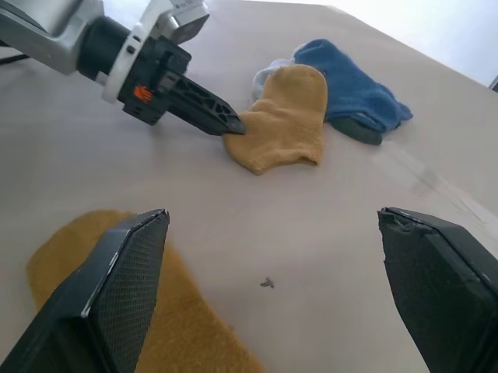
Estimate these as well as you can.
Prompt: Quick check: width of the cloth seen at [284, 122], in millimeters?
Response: 80mm

